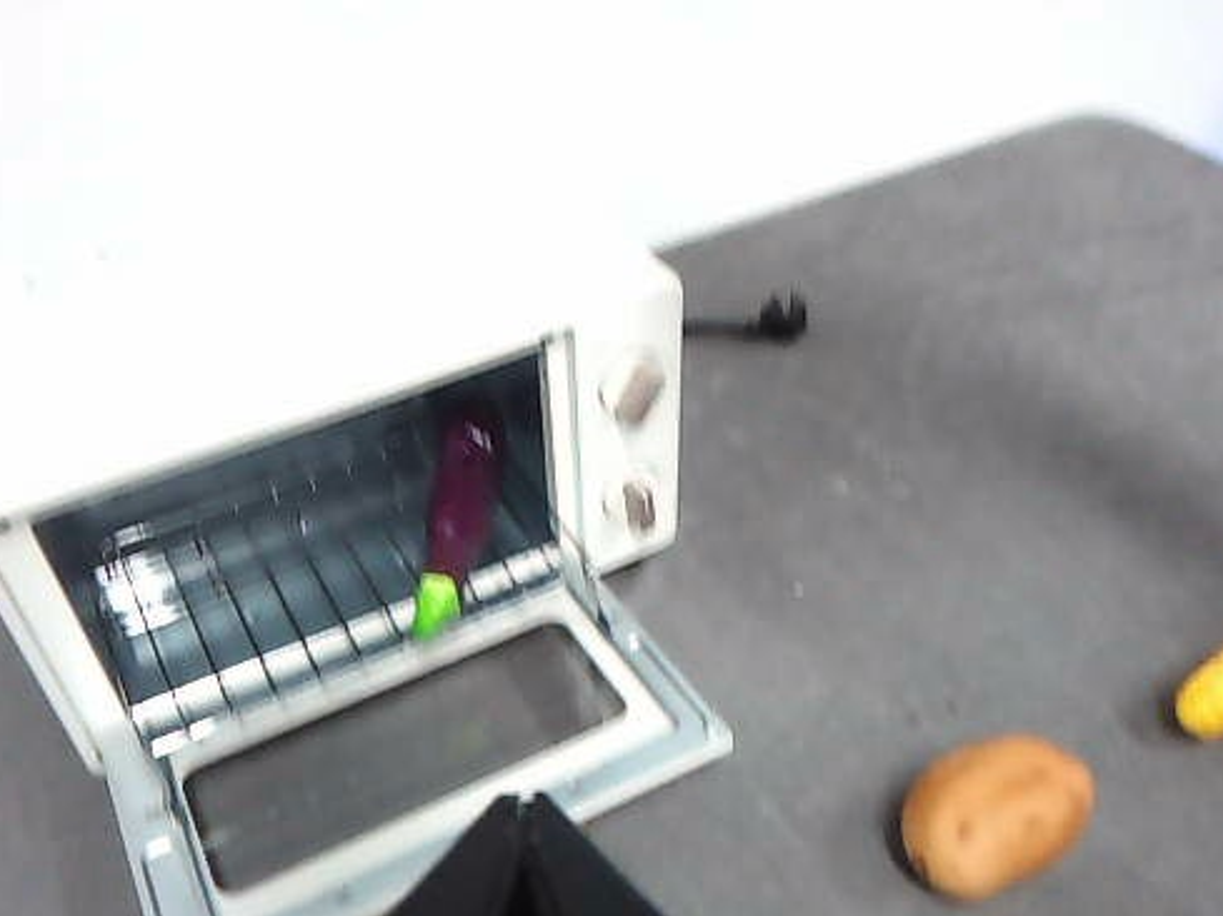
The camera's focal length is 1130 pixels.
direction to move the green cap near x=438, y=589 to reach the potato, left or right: right
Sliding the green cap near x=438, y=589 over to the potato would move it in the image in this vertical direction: down.
